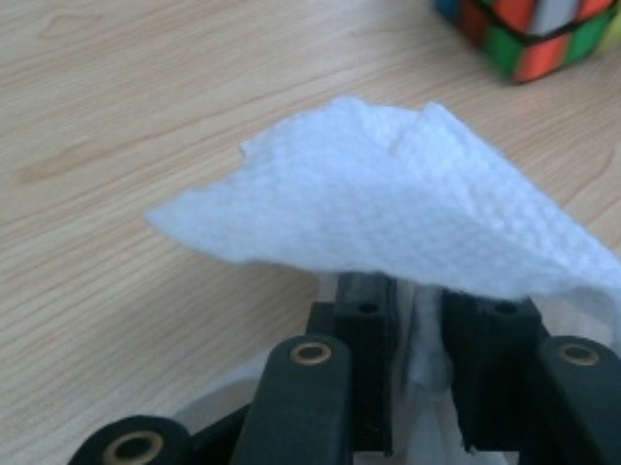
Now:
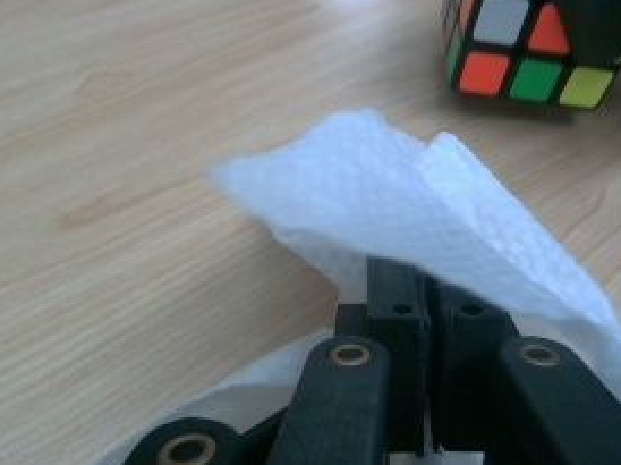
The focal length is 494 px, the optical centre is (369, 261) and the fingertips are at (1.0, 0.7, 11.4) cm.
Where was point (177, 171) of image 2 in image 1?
[152, 122]
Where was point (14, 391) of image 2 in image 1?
out of view
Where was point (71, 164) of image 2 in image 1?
[33, 113]
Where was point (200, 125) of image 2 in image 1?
[178, 74]
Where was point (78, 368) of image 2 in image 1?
[40, 334]
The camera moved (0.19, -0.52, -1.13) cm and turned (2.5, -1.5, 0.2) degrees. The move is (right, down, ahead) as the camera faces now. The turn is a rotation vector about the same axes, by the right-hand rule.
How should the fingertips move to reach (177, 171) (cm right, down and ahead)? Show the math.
Match in image 1: (152, 122)
Lens distortion: small
Corrected for the turn = (152, 122) rotated by (-2.5, 1.5, -0.2) degrees = (169, 147)
Parallax in y = 147 - 171 = -24 px
Pixels from centre = 147 - 261 = -114 px
Depth = (focal length * move down - pixels from centre * move ahead) / parallax = (494 * (-0.52) - (-114) * (-1.13)) / (-24) = (-256.88 - 128.82) / (-24) = -385.7 / (-24) = 16.1 cm
Right of the camera = (x - centre x) * depth / focal length = (177 - 369) * 16.1 / 494 = -6.3 cm
Down from the camera = (y - centre y) * depth / focal length = (171 - 261) * 16.1 / 494 = -2.9 cm
Offset = (right, down, depth) - fingertips = (-6.3, -2.9, 16.1) - (1.0, 0.7, 11.4) = (-7.3, -3.6, 4.7) cm
Between the fingers? no
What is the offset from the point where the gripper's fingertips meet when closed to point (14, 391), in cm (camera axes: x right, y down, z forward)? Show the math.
Match in image 1: out of view, so can't triangulate
Estimated depth ~ 11.4 cm
Right of the camera = (x - centre x) * depth / focal length = (14 - 369) * 11.4 / 494 = -8.2 cm
Down from the camera = (y - centre y) * depth / focal length = (391 - 261) * 11.4 / 494 = 3.0 cm
Offset = (right, down, depth) - fingertips = (-8.2, 3.0, 11.4) - (1.0, 0.7, 11.4) = (-9.2, 2.3, 0.0) cm
Between the fingers? no
